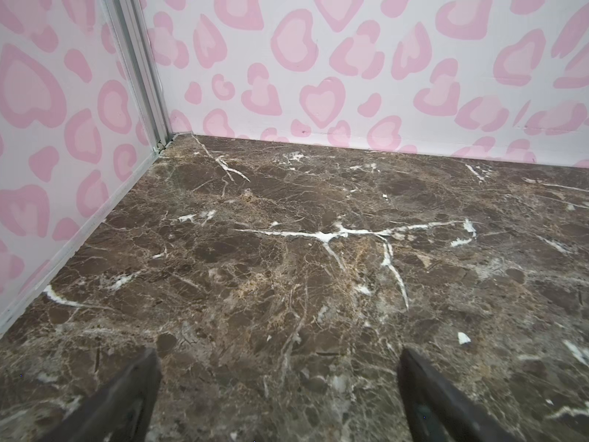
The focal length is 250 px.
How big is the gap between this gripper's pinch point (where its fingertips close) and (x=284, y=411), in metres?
0.100

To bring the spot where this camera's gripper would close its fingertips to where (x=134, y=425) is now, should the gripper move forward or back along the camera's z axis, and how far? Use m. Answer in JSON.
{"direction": "back", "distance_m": 0.018}

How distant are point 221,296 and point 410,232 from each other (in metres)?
0.217

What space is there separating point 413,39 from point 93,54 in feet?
1.440

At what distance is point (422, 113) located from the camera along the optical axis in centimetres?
42.0

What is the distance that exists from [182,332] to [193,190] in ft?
0.599

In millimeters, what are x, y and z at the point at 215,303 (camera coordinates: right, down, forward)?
(-70, 68, 214)

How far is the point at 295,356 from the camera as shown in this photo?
19.1cm

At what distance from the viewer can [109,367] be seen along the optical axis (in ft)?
0.566

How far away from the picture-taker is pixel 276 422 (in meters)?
0.162

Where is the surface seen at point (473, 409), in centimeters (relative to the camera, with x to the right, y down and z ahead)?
(4.6, 4.6, 6.8)

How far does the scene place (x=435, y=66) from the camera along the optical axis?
380 millimetres

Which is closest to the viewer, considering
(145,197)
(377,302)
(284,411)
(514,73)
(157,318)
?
(284,411)

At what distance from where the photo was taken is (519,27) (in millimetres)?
349

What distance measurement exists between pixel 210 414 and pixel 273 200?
21.5 centimetres

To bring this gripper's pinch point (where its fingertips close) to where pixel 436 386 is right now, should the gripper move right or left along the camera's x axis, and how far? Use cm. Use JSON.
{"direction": "right", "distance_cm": 5.0}

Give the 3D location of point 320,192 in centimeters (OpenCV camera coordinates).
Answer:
(3.4, -3.6, 33.6)

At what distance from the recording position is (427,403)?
0.079m

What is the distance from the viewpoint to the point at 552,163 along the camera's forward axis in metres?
0.434

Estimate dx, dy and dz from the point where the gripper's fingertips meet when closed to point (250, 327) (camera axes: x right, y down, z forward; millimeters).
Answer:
(-29, 31, 109)

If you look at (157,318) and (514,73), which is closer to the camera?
(157,318)

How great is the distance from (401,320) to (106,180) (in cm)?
42.1

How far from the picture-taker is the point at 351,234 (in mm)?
286

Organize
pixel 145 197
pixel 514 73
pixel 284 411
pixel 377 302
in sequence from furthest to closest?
pixel 514 73
pixel 145 197
pixel 377 302
pixel 284 411

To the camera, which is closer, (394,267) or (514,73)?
(394,267)

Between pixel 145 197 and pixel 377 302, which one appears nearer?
pixel 377 302

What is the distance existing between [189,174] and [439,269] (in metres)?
0.327
